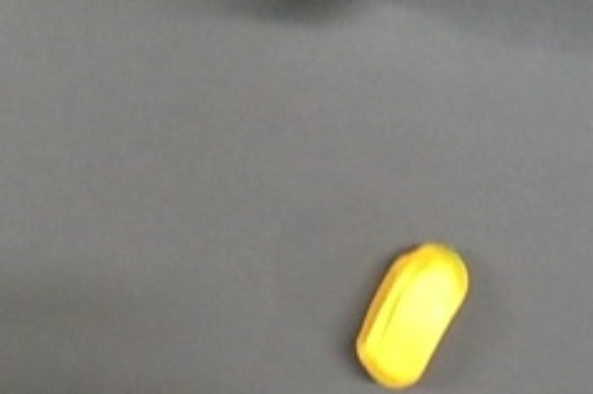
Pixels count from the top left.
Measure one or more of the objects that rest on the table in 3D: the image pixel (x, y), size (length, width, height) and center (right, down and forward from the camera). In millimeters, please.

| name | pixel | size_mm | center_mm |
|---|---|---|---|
| yellow oval object | [420, 294] | [80, 40, 46] | [61, 62, 535] |

